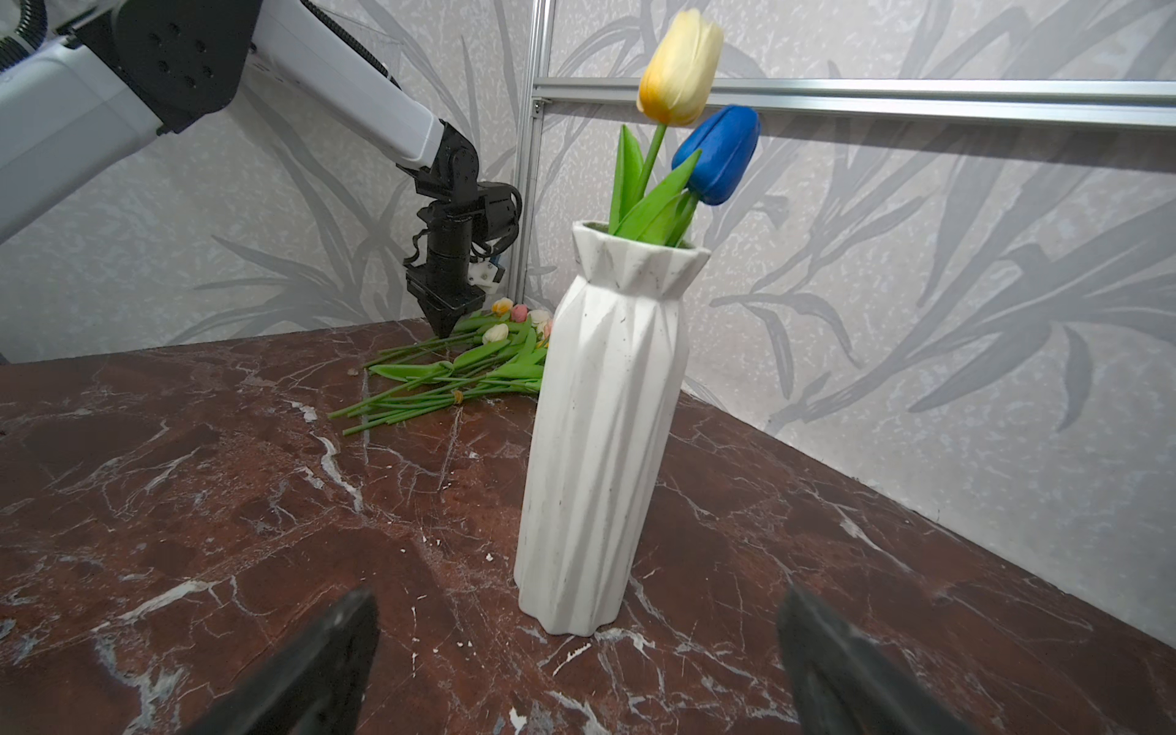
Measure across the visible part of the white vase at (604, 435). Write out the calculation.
True size ≈ 7.5 cm
Edges: (535, 420), (664, 448)
Size in the image = √((664 - 535)² + (448 - 420)²) = 132 px
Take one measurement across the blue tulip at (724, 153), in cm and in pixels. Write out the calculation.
True size ≈ 3.0 cm
Edges: (698, 127), (744, 172)
Size in the image = √((744 - 698)² + (172 - 127)²) = 64 px
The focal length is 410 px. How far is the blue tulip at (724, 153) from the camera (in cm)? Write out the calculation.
Depth = focal length × true size / size in the image = 410 × 3.0 / 64 = 19.2 cm
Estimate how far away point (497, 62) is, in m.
0.753
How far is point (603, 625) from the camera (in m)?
0.289
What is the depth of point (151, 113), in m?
0.278
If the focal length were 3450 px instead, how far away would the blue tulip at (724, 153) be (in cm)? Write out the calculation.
Depth = focal length × true size / size in the image = 3450 × 3.0 / 64 = 161.7 cm
